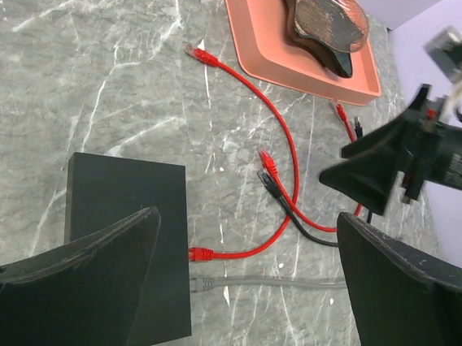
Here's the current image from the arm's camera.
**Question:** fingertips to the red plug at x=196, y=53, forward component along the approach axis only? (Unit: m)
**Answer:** Approximately 0.283 meters.

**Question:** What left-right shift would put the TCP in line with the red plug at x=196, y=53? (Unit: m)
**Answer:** Maybe 0.074 meters to the left.

